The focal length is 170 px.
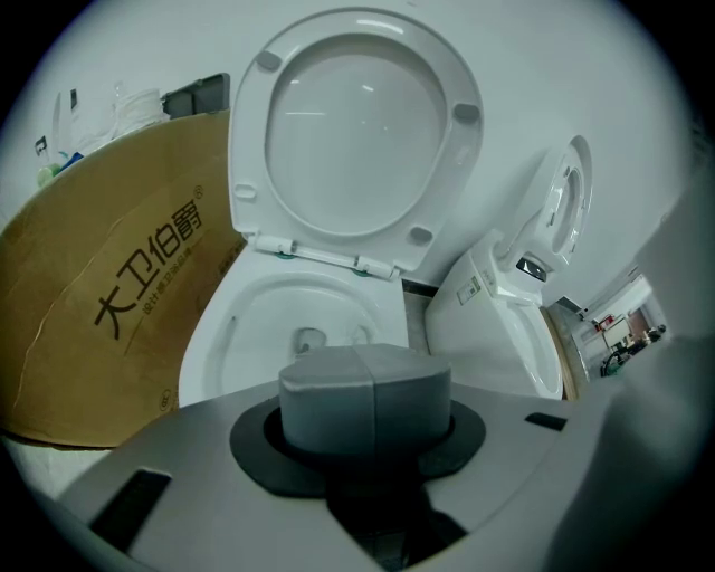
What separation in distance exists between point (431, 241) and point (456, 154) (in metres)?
0.144

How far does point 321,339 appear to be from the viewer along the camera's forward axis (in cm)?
47.2

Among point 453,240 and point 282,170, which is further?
point 453,240

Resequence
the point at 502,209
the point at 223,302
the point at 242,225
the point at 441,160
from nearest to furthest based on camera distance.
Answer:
the point at 441,160 < the point at 223,302 < the point at 242,225 < the point at 502,209

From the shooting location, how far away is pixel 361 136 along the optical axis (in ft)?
0.611

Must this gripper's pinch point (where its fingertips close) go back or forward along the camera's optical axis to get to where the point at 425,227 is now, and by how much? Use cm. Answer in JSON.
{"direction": "forward", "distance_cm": 15.2}

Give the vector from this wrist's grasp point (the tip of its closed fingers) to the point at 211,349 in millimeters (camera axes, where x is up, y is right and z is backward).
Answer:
(-38, -224, -87)

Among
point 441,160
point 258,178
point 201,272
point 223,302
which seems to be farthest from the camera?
point 201,272

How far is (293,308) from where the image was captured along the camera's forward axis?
384 mm

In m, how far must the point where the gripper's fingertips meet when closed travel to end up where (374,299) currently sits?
0.229

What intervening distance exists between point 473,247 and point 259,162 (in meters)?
0.720

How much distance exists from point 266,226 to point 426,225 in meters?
0.279

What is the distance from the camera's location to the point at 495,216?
1.715 feet

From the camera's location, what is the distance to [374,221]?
26.7 centimetres

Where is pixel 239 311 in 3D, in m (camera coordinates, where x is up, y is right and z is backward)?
(-0.044, -0.221, -0.278)

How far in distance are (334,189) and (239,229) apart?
7.33 inches

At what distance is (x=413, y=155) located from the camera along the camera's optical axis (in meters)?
0.198

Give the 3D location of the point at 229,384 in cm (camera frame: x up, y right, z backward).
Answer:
(-16.7, -21.8, -22.4)

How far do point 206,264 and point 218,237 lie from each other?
0.304 feet

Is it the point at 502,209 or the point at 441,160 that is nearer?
the point at 441,160

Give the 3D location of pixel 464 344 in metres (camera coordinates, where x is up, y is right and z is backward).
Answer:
(-0.206, 0.382, -0.532)

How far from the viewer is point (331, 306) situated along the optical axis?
1.311ft

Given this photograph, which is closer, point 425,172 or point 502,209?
point 425,172

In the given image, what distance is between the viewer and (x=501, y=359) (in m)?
0.392

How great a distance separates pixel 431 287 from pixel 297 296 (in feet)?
2.389

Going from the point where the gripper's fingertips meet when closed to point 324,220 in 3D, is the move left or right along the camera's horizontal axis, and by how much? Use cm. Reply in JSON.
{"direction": "left", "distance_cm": 6.4}

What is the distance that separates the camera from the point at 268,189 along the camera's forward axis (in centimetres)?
22.5
